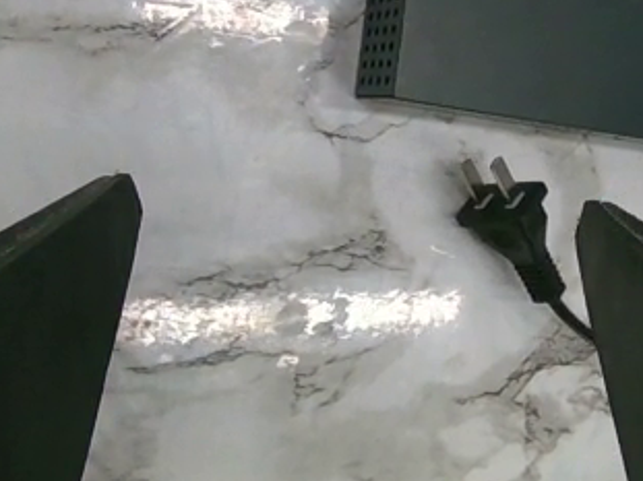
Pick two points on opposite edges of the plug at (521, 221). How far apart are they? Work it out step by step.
True size ≈ 2.3 cm
Endpoints: (493, 249), (542, 202)
Apparent size = √((542 - 493)² + (249 - 202)²) = 68 px
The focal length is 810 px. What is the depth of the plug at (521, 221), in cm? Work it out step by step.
Distance = focal length × true size / apparent size = 810 × 2.3 / 68 = 27.4 cm
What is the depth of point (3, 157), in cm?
20.6
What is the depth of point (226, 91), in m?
0.23
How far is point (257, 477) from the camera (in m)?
0.24
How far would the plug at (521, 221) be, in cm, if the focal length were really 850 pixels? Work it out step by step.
Distance = focal length × true size / apparent size = 850 × 2.3 / 68 = 28.7 cm
